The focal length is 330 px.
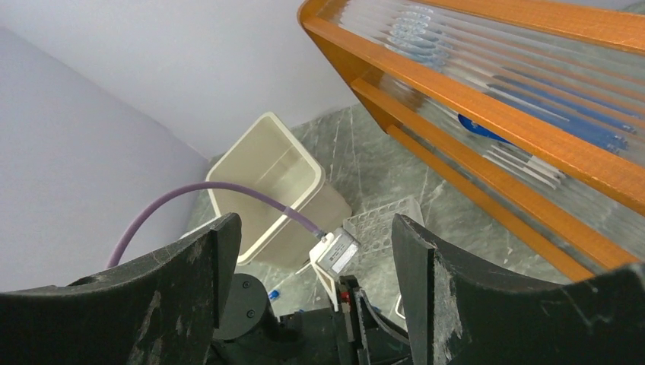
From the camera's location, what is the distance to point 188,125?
0.970m

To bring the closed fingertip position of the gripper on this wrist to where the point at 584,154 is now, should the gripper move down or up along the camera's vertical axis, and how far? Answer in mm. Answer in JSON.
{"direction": "up", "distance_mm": 33}

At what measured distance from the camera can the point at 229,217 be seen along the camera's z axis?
0.144 meters

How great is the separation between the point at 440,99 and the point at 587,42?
9.8 centimetres

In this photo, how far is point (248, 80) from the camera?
784 millimetres

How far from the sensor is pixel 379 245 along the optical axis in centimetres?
56.4

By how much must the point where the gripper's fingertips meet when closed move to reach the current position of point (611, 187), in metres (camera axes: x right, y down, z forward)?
(0.148, -0.015, 0.015)

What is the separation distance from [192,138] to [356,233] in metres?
0.675

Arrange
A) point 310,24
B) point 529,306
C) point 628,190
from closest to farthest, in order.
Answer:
1. point 529,306
2. point 628,190
3. point 310,24

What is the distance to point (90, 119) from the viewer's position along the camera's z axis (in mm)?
830

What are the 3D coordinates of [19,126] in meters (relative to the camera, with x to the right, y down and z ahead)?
(-0.670, -0.118, 0.708)

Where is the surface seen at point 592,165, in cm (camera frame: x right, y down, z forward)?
(14.1, -0.8, 17.4)

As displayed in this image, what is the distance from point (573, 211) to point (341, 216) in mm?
346

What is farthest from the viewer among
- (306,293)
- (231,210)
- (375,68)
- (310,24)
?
(231,210)

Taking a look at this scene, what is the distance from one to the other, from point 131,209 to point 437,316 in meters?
0.951

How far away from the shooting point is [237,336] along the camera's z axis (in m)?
0.242

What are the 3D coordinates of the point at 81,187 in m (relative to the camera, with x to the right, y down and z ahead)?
(-0.589, 0.015, 0.778)

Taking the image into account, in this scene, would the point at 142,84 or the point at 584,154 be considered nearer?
the point at 584,154

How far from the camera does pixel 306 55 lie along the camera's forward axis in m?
0.699

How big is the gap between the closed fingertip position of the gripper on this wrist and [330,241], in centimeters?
16.8

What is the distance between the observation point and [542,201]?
302mm

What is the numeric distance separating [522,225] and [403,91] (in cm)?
25.2

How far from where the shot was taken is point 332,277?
0.314 m

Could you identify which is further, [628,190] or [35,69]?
[35,69]

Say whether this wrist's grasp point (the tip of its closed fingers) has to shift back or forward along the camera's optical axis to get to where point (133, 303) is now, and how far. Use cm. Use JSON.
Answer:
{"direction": "back", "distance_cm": 8.0}

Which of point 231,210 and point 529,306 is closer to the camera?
point 529,306

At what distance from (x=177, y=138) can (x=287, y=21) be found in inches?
23.00
